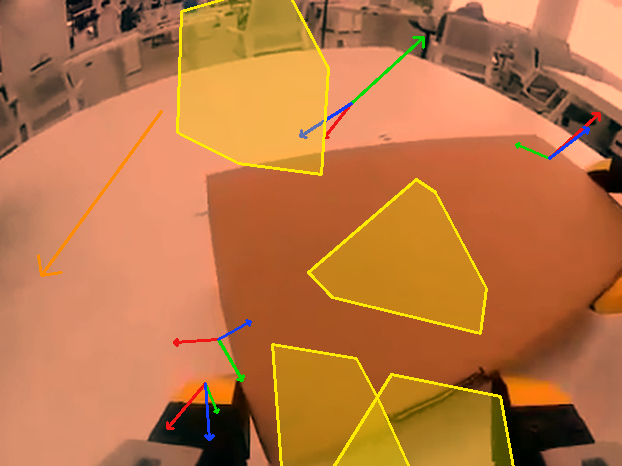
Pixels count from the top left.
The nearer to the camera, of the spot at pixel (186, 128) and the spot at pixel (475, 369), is the spot at pixel (475, 369).
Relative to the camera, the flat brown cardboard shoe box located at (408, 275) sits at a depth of 0.123 metres.
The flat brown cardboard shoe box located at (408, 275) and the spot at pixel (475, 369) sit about 0.048 metres from each other.
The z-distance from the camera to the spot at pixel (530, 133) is 0.461 metres.
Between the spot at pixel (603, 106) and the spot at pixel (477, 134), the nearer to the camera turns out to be the spot at pixel (477, 134).
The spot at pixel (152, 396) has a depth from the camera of 0.169 metres.
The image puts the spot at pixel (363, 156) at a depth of 0.181 metres.
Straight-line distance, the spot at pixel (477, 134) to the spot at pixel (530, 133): 0.157 metres.
